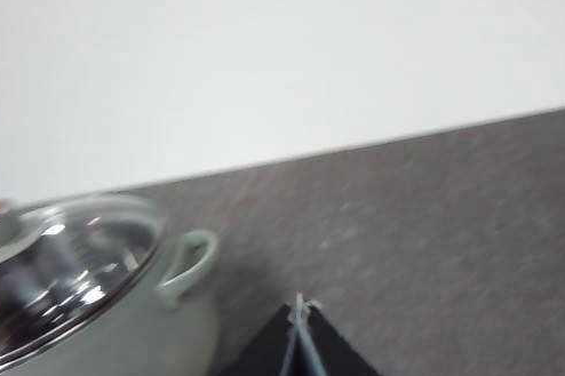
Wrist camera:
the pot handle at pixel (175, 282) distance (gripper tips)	25 cm.
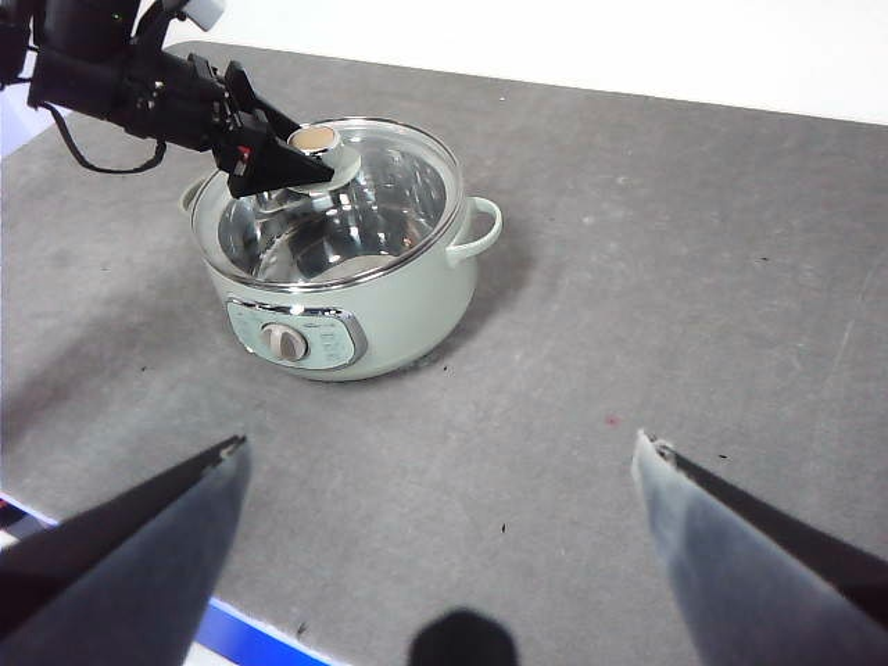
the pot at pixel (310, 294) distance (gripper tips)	37 cm.
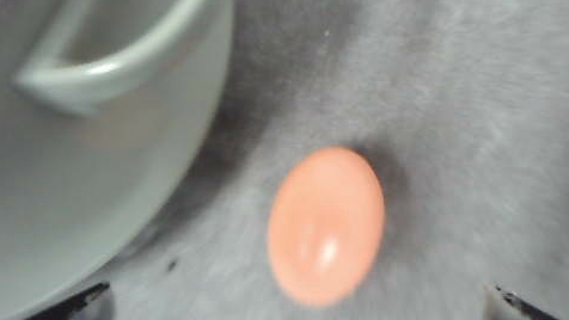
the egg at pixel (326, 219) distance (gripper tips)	6 cm.
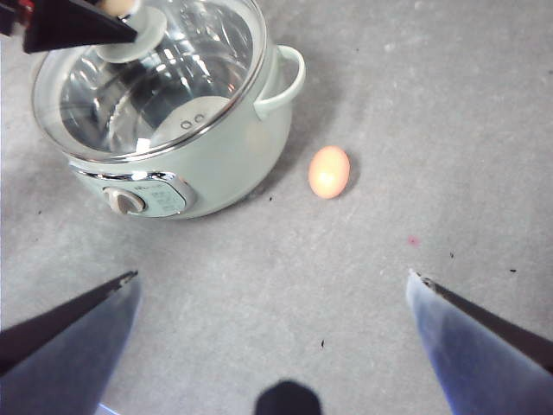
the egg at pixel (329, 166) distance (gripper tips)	28 cm.
